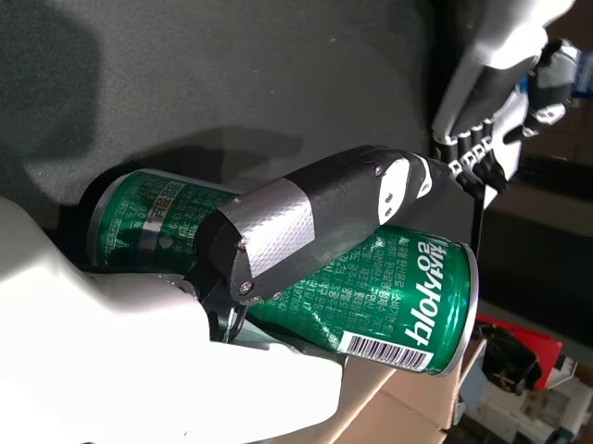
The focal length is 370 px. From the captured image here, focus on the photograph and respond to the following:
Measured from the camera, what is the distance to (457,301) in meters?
0.118

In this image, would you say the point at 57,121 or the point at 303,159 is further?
the point at 303,159

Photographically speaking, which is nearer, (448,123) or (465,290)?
(465,290)

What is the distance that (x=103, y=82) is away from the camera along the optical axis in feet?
0.452

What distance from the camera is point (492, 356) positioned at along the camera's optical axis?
6.022ft

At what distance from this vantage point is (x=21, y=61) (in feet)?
0.391

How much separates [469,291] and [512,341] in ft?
6.267

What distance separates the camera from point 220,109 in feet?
0.582

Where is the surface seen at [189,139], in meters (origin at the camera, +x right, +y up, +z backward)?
(-0.051, 0.040, -0.170)

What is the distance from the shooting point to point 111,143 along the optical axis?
0.147m

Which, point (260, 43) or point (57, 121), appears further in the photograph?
point (260, 43)

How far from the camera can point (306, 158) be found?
232 millimetres

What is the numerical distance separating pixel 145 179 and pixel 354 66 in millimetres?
161

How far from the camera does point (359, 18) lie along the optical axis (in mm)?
227

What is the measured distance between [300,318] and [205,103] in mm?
110

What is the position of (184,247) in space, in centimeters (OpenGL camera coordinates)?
(-4.0, -0.8, -12.7)

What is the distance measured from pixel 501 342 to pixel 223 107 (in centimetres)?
197.7
